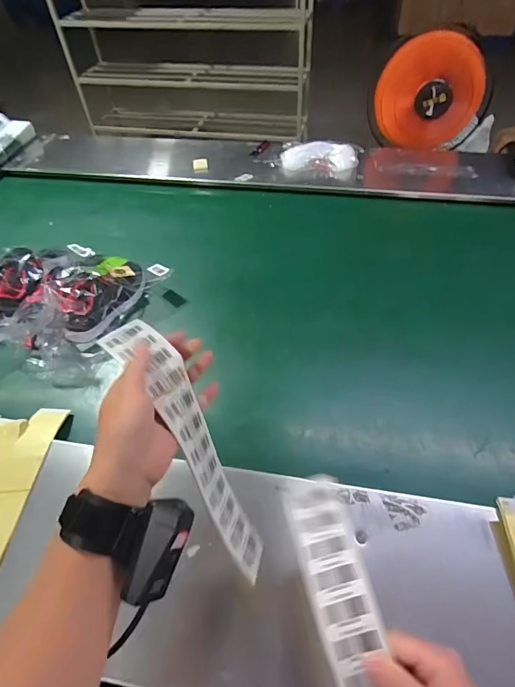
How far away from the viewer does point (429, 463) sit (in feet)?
1.894

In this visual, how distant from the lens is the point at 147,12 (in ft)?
5.864

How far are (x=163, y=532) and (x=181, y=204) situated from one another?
0.914 metres

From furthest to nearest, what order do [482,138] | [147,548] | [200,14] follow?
[200,14]
[482,138]
[147,548]

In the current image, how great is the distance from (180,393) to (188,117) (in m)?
2.293

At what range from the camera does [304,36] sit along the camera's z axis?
1652 millimetres

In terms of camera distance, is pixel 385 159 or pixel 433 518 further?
pixel 385 159

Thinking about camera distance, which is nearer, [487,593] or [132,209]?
[487,593]

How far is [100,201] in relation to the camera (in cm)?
112.5

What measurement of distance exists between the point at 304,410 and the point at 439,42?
38.80 inches

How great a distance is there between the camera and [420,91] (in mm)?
1024

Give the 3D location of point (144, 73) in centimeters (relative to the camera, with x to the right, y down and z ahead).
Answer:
(-60.6, -144.2, 208.8)

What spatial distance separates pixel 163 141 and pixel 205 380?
7.821 ft

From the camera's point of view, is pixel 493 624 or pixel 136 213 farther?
pixel 136 213

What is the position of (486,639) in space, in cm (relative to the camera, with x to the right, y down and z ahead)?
(25.3, 32.5, 44.2)

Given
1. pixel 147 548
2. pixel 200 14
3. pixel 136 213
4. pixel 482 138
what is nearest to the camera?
pixel 147 548

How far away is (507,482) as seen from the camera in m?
0.547

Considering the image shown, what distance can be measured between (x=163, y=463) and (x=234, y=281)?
554 mm

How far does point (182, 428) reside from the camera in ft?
1.248

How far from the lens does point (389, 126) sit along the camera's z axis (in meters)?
1.091

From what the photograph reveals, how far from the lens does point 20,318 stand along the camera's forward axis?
0.711 m

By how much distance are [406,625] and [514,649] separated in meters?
0.112

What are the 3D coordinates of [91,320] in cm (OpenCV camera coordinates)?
(-29.7, -4.2, 71.1)
